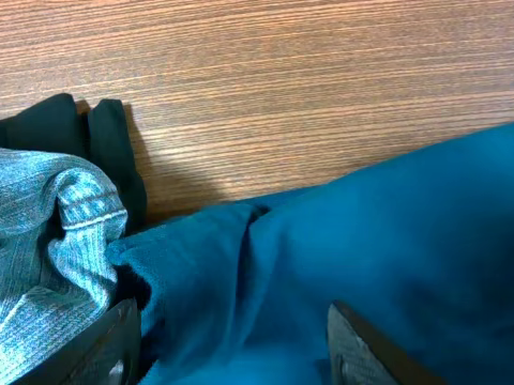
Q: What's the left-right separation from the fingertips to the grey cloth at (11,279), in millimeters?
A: 72 millimeters left
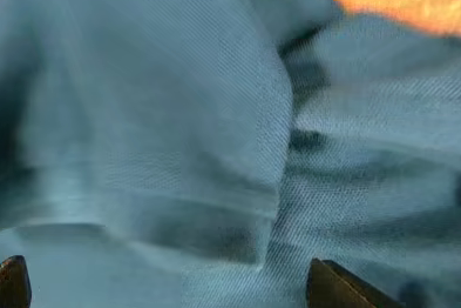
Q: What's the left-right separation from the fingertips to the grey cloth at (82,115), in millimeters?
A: 45 millimeters left
